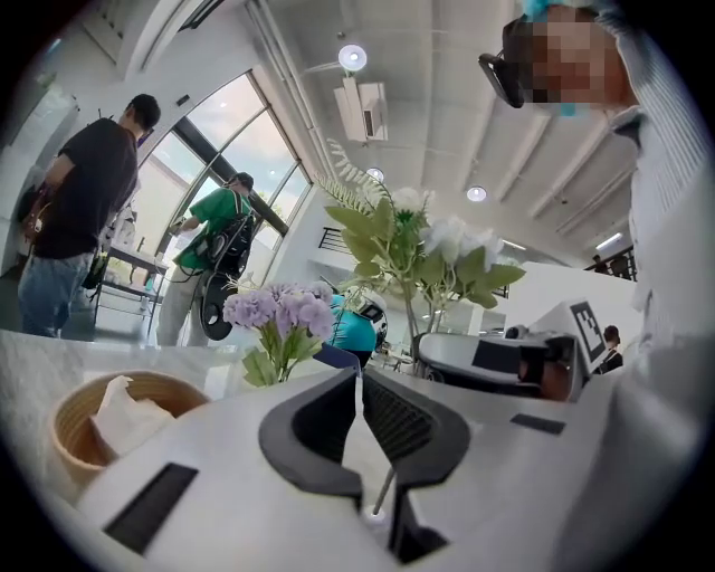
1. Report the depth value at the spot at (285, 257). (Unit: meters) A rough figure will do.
4.30 m
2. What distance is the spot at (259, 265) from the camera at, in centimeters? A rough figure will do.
386 cm
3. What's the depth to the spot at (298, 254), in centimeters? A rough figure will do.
479 cm
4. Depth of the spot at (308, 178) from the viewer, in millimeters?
4538 mm
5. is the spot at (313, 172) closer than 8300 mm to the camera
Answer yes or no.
Yes
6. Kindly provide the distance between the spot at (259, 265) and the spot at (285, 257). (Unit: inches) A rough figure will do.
28 in
